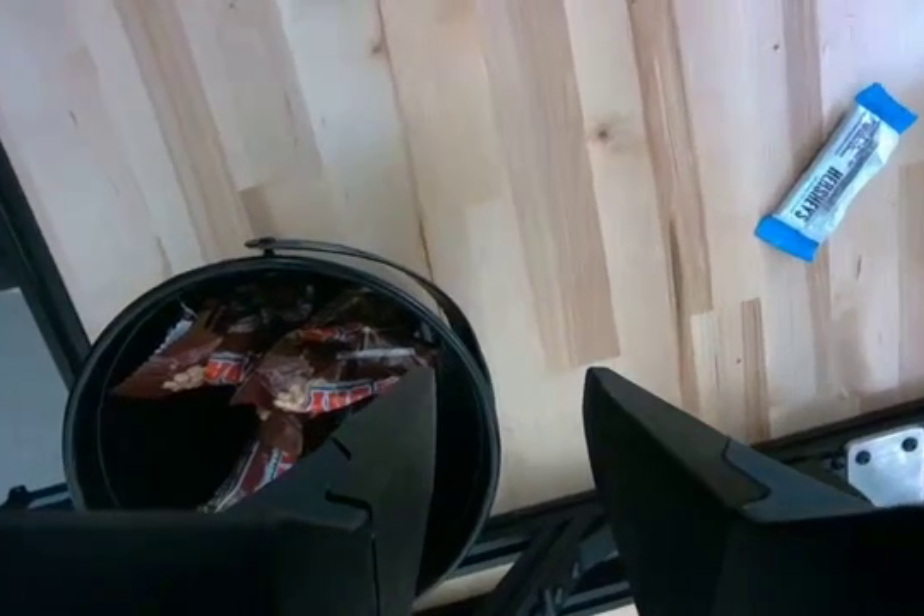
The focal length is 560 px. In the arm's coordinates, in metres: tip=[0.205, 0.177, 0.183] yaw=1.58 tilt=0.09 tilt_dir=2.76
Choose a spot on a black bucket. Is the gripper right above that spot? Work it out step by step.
Black bucket: pixel (113, 368)
Going straight down, the gripper lands at: (478, 239)
Offset right in the picture ~ -0.129 m
Offset up in the picture ~ -0.026 m
Picture right, in the arm's axes = (cos(yaw), sin(yaw)) = (cos(1.58), sin(1.58)) = (-0.009, 1.000)
Picture up, in the arm's axes = (-sin(yaw), cos(yaw)) = (-1.000, -0.009)
Move = offset right * picture right + offset up * picture up = -0.129 * (-0.009, 1.000) + (-0.026) * (-1.000, -0.009) = (0.027, -0.129) m
Goal = tip + move = (0.205, 0.177) + (0.027, -0.129) = (0.232, 0.048) m
Length of the move = sqrt(0.027**2 + (-0.129)**2) = 0.132 m
Lined up (within 0.02 m)? 0.132 >= 0.02, so no
